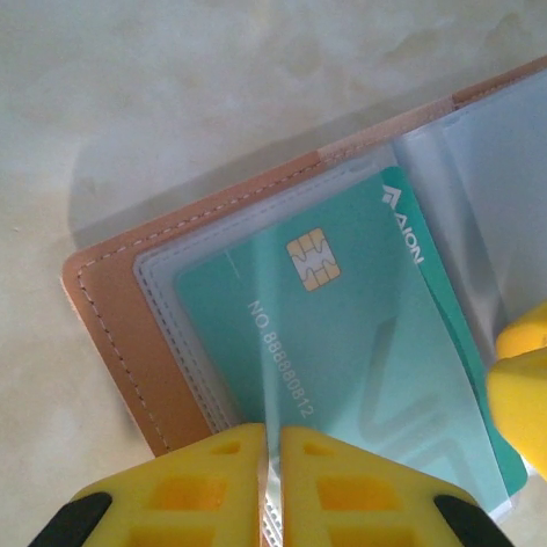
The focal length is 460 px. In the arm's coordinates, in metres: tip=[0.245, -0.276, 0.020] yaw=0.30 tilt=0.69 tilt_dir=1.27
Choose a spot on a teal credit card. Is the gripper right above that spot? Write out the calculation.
Teal credit card: at (326, 335)
Going straight down, the gripper lands at: (256, 439)
Offset right in the image ≈ 0.009 m
Offset up in the image ≈ 0.023 m
Image right, in the arm's axes = (cos(yaw), sin(yaw)) = (cos(0.30), sin(0.30)) = (0.955, 0.296)
Image up, in the arm's axes = (-sin(yaw), cos(yaw)) = (-0.296, 0.955)
Move = offset right * image right + offset up * image up = 0.009 * (0.955, 0.296) + 0.023 * (-0.296, 0.955) = (0.002, 0.025) m
New position = tip + move = (0.245, -0.276) + (0.002, 0.025) = (0.247, -0.251) m
Distance to move = sqrt(0.002^2 + 0.025^2) = 0.025 m
Lined up (within 0.02 m)? 0.025 >= 0.02, so no
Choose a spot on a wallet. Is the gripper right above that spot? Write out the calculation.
Wallet: at (225, 284)
Going straight down, the gripper lands at: (256, 439)
Offset right in the image ≈ -0.012 m
Offset up in the image ≈ 0.033 m
Image right, in the arm's axes = (cos(yaw), sin(yaw)) = (cos(0.30), sin(0.30)) = (0.955, 0.296)
Image up, in the arm's axes = (-sin(yaw), cos(yaw)) = (-0.296, 0.955)
Move = offset right * image right + offset up * image up = -0.012 * (0.955, 0.296) + 0.033 * (-0.296, 0.955) = (-0.021, 0.028) m
New position = tip + move = (0.245, -0.276) + (-0.021, 0.028) = (0.224, -0.248) m
Distance to move = sqrt((-0.021)^2 + 0.028^2) = 0.035 m
Lined up (within 0.02 m)? 0.035 >= 0.02, so no
